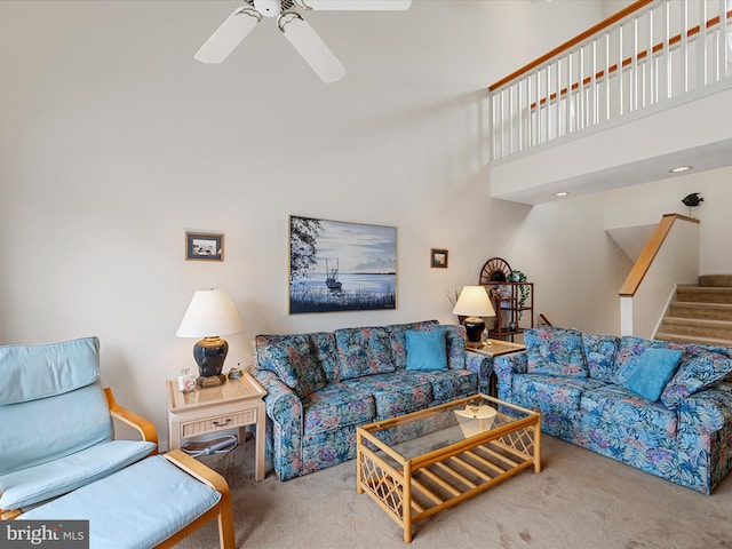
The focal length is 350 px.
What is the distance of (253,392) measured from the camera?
7.89 feet

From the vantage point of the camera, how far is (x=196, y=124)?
9.30 feet

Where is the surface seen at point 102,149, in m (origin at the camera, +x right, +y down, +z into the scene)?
(-1.87, -0.89, 2.52)

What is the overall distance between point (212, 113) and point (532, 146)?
11.1ft

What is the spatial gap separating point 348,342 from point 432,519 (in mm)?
1575

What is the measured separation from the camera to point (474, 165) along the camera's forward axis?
14.7 feet

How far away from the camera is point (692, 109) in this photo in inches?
114

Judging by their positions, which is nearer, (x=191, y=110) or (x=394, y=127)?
(x=191, y=110)

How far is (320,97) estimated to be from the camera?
3.39m

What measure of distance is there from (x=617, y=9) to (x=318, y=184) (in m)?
6.66

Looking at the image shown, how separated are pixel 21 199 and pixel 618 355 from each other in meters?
4.61

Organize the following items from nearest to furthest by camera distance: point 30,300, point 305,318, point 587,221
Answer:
point 30,300 < point 305,318 < point 587,221

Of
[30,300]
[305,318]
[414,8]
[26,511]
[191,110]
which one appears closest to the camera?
[26,511]

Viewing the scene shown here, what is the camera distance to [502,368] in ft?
10.8

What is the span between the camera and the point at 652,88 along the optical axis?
126 inches

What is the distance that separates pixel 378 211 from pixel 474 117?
1.98 metres

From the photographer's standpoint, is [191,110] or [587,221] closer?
[191,110]

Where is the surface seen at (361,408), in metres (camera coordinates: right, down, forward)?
(-0.03, 0.98, 2.59)

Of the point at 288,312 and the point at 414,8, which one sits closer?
the point at 288,312

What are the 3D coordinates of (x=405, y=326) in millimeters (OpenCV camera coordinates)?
(407, 536, 3645)

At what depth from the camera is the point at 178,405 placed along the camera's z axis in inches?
86.1

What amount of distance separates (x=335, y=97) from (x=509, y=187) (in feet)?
7.80

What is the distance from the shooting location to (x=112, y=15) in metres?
2.55
